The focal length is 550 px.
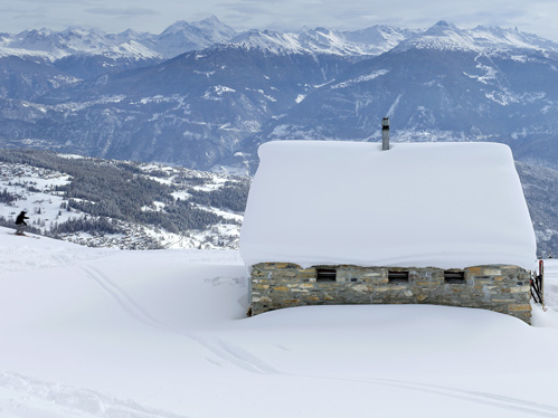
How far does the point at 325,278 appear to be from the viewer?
17146mm

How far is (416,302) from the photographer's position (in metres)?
16.6

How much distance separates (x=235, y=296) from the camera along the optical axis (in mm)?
19214

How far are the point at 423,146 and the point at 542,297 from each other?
703 cm

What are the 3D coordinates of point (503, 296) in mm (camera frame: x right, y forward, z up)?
(6850, 16038, -2694)

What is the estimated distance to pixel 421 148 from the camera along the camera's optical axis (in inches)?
779

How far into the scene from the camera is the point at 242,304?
735 inches

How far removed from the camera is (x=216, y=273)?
2188 cm

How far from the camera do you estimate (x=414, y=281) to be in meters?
16.6

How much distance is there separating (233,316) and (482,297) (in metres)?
7.82

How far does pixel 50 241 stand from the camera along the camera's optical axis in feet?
105

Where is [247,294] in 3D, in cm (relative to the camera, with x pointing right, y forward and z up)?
(-101, 1920, -292)

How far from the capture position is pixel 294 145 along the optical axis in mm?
20792

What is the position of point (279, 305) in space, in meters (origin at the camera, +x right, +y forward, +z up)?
(0.05, 17.33, -3.00)
